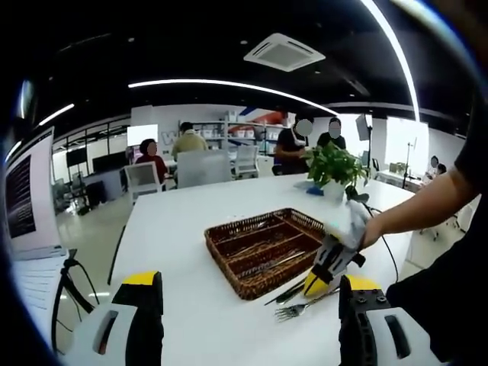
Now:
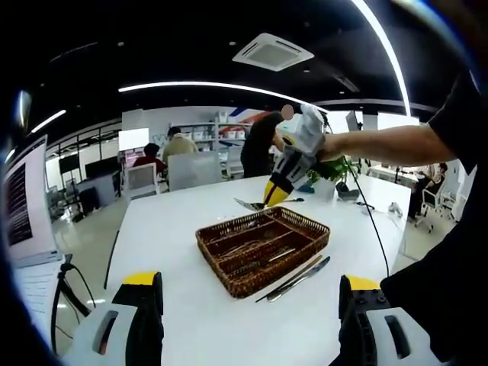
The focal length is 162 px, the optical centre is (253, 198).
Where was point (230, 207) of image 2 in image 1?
[240, 207]
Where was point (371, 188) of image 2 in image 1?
[379, 193]
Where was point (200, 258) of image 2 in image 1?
[209, 258]
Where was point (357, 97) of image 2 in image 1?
[367, 100]
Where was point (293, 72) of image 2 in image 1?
[304, 73]
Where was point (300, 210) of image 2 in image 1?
[309, 213]
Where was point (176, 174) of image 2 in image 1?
[185, 171]
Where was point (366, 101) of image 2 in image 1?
[376, 105]
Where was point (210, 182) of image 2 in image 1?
[218, 181]
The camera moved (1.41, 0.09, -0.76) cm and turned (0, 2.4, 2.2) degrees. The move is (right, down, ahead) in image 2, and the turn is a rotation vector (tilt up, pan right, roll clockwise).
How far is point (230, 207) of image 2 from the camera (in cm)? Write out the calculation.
In image 1: (240, 207)
Lens distortion: small
Without the rotation = (240, 207) rotated by (0, -2.4, -2.2) degrees = (234, 208)
Parallax in x = 234 - 230 = 4 px, too small to triangulate
Depth by eye: about 77.5 cm
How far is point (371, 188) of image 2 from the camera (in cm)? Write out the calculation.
In image 1: (379, 193)
Lens distortion: too large to triangulate
Depth by eye: about 107.5 cm
